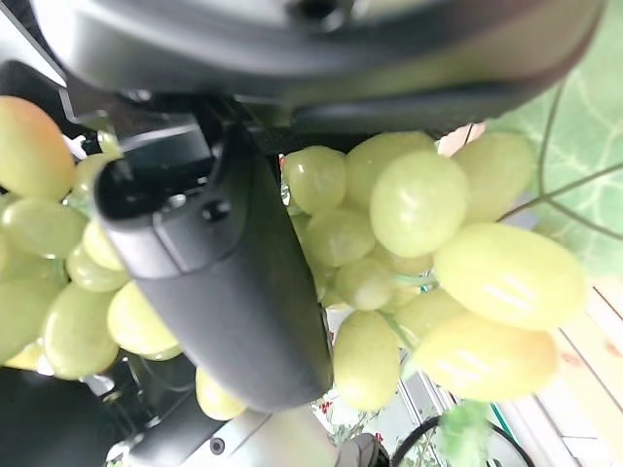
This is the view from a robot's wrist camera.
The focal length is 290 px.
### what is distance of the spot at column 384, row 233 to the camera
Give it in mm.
The spot at column 384, row 233 sits about 85 mm away.

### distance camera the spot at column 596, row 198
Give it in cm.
9.2 cm from the camera.

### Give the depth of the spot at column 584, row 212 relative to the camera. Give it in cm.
Estimated at 9.4 cm.

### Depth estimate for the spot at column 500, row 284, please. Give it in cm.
About 7.6 cm.

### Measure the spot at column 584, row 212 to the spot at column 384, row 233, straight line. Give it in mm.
68 mm

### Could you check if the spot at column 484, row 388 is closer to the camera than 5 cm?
No.

